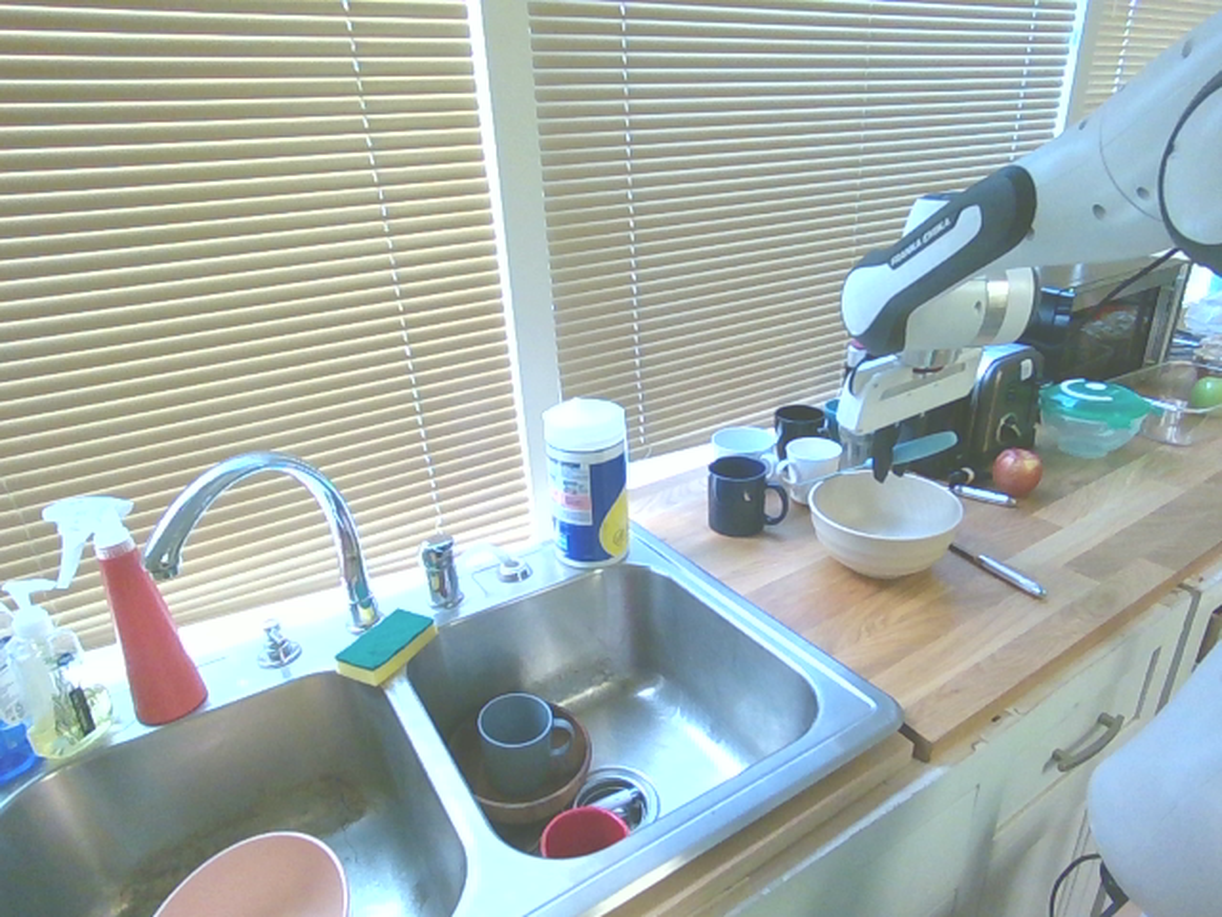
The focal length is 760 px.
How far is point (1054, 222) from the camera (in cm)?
51.6
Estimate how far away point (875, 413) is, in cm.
85.0
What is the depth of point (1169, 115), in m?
0.426
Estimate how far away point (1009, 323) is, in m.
0.698
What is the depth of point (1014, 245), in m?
0.541
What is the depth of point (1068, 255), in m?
0.531
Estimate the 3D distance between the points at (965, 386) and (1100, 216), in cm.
43.8
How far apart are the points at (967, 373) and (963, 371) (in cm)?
0.9
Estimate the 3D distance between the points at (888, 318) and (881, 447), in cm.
28.1
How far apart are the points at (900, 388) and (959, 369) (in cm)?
9.6
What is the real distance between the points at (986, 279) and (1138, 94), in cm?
24.8
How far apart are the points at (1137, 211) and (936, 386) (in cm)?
41.8
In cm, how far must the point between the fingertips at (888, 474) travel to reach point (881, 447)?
5.4
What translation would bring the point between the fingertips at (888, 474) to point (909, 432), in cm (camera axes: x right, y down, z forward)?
1.0, -5.2, -4.1
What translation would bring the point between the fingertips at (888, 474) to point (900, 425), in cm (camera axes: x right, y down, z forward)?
-0.9, -6.0, -6.1
